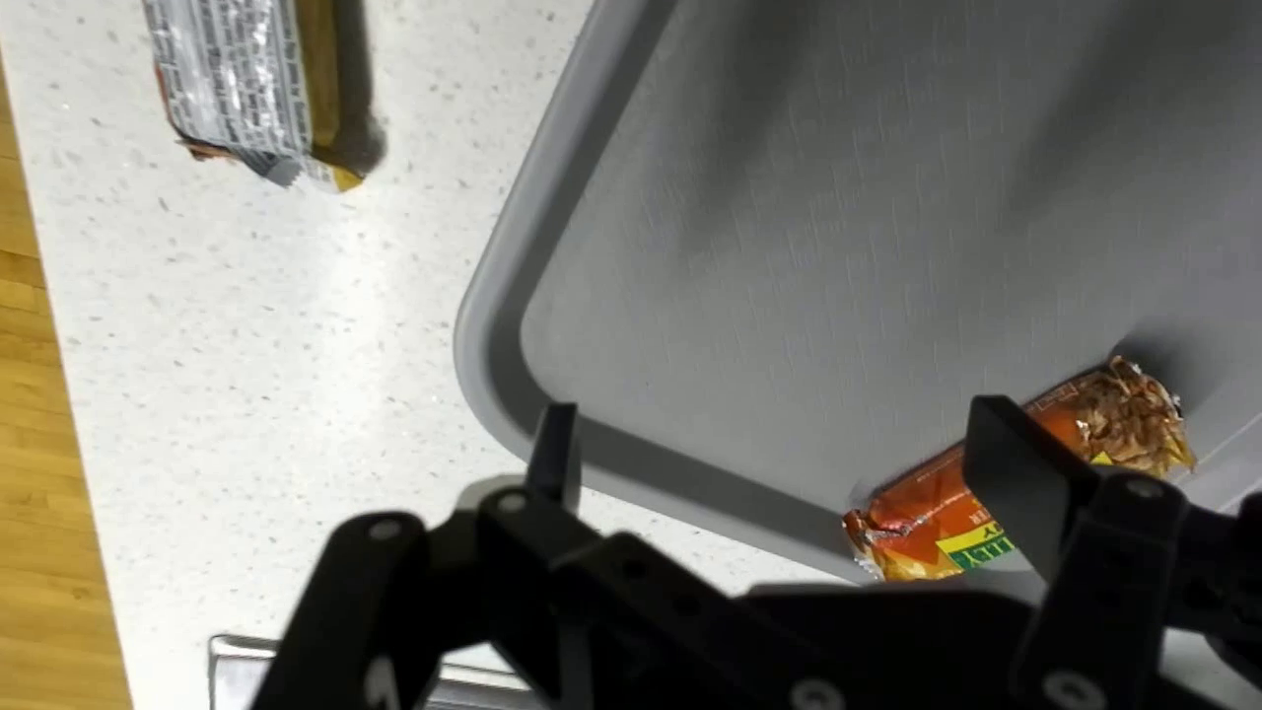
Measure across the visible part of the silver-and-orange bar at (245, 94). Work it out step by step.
Real size ≈ 4.3 cm
Endpoints: (165, 108), (339, 79)
Size in the image = √((339 - 165)² + (108 - 79)²) = 176 px
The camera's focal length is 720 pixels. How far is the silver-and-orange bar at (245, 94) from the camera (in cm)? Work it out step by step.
Distance from the camera = focal length × real size / size in the image = 720 × 4.3 / 176 = 17.6 cm
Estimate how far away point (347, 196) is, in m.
0.226
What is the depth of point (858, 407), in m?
0.270
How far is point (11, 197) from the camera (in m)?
1.159
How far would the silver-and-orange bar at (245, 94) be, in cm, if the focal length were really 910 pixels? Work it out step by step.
Distance from the camera = focal length × real size / size in the image = 910 × 4.3 / 176 = 22.2 cm
